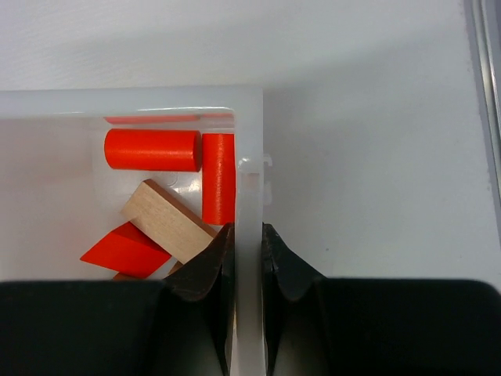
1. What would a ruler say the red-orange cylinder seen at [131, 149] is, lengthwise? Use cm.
Maybe 5.2 centimetres.
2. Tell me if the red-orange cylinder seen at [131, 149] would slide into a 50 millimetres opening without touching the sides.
Yes
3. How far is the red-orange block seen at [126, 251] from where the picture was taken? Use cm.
That's 17.7 centimetres.
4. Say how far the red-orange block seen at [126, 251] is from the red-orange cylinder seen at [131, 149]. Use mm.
~59 millimetres
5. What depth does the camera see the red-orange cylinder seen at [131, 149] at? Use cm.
Roughly 16.5 centimetres from the viewpoint.
